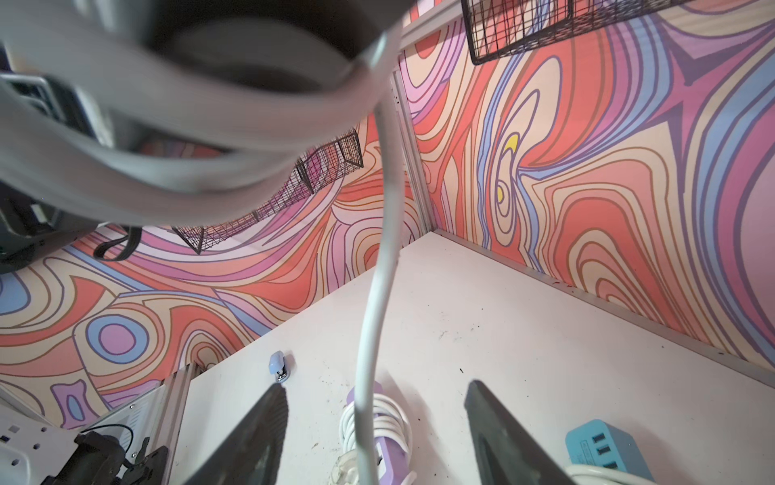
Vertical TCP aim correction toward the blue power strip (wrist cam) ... down
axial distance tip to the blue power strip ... 90 mm
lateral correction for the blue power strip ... right
